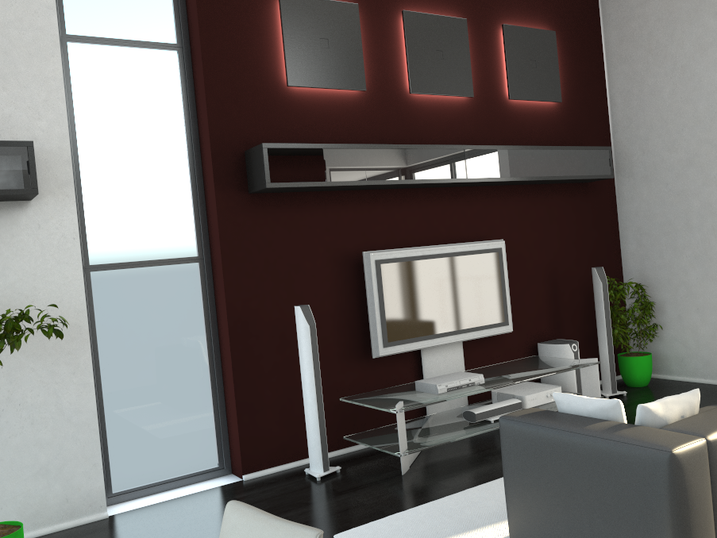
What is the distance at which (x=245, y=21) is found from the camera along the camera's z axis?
503 cm

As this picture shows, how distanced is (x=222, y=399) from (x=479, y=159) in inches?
109

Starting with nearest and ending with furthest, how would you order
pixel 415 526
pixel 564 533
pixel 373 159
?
pixel 564 533
pixel 415 526
pixel 373 159

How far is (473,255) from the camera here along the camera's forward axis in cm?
581

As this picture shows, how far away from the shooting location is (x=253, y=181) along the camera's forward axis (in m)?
4.90

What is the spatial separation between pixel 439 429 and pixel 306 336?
126cm

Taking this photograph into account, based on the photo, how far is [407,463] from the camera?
4742 millimetres

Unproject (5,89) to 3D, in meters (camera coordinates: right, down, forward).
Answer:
(-2.08, -1.06, 4.21)

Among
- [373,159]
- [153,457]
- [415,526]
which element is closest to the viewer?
[415,526]

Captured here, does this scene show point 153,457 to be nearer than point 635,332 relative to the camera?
Yes

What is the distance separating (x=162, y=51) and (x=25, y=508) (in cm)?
306

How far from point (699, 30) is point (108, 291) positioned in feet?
17.8

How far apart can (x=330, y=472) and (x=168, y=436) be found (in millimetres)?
1136

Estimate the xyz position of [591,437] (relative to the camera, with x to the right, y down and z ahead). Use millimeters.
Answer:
(939, 678, 2812)

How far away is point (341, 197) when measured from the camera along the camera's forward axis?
17.7 feet

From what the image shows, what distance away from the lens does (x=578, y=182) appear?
22.0ft

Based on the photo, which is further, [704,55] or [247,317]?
[704,55]

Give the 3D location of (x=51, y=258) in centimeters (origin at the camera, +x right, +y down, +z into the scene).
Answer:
(-186, -6, 430)

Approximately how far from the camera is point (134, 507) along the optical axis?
14.9ft

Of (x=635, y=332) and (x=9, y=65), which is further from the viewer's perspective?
(x=635, y=332)

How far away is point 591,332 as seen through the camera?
6828 millimetres

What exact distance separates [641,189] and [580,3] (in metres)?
1.94

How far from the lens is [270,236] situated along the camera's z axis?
16.6 ft
